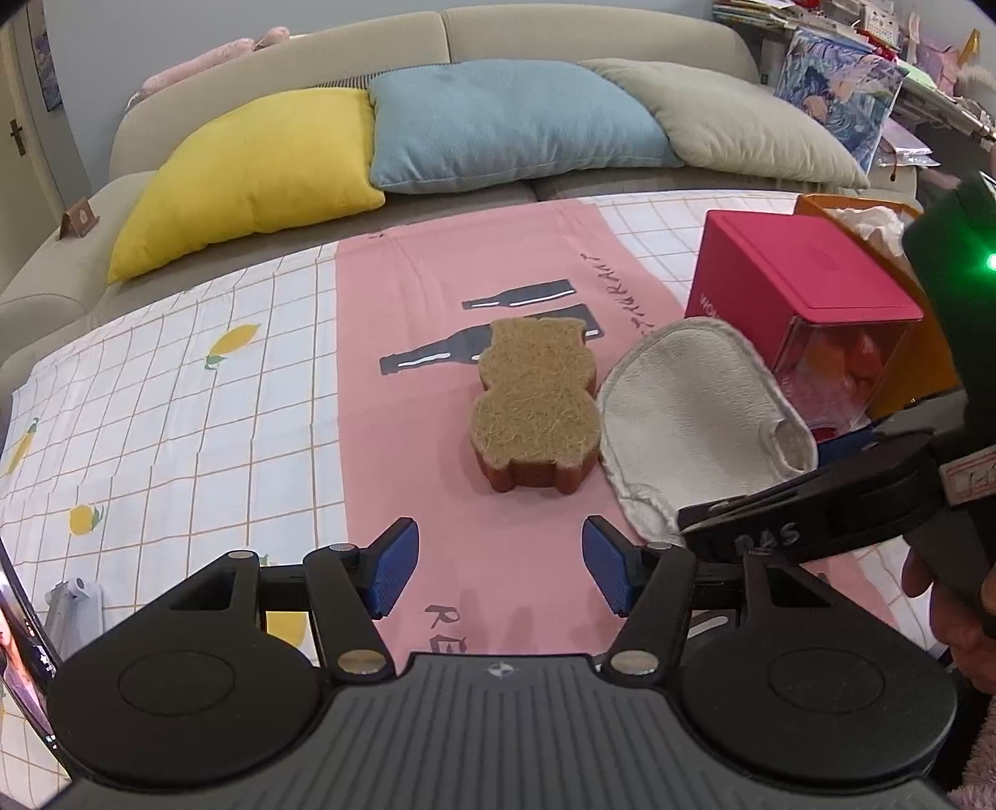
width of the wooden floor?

I can't spot any wooden floor.

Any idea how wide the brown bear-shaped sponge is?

around 0.071m

